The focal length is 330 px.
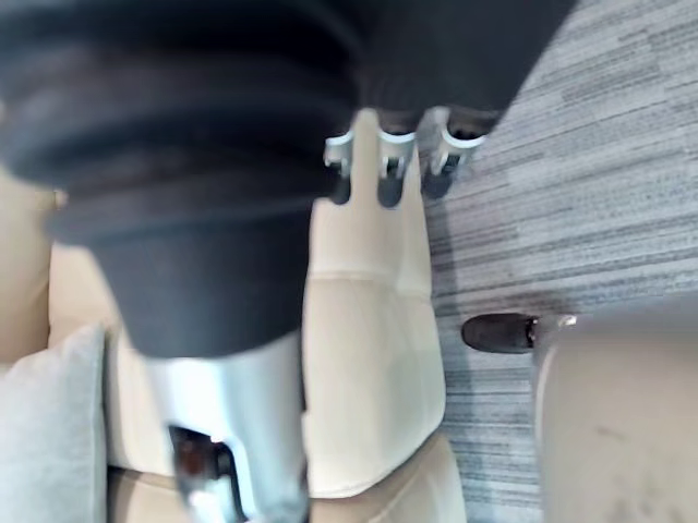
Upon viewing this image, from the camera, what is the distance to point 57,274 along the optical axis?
618mm

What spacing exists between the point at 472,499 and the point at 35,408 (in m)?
0.68

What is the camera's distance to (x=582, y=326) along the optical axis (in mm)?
208

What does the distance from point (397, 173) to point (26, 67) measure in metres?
0.16

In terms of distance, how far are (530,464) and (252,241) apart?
2.164 ft

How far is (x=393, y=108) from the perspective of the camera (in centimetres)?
7.8

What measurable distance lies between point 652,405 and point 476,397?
0.48 m

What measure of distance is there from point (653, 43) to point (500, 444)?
71.1 cm

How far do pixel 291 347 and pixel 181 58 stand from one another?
0.174 feet

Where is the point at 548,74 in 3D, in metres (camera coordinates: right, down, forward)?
(0.374, -0.361, 0.588)

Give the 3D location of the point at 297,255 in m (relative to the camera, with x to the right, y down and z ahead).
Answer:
(-0.009, -0.004, 0.069)

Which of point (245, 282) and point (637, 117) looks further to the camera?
point (637, 117)

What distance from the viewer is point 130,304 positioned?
0.203ft

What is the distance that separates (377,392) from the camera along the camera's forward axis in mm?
326

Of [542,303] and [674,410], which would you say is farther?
[542,303]

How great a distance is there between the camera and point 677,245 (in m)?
0.47

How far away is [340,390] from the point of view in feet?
1.03

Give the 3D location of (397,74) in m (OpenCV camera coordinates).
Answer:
(0.011, -0.041, 0.067)

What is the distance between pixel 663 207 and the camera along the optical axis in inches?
19.14

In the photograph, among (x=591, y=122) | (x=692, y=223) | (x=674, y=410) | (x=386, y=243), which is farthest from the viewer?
(x=591, y=122)

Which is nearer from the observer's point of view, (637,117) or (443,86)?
(443,86)

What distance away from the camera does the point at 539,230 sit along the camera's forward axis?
1.853 ft

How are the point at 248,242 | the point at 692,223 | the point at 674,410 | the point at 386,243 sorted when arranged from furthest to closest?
the point at 692,223 → the point at 386,243 → the point at 674,410 → the point at 248,242
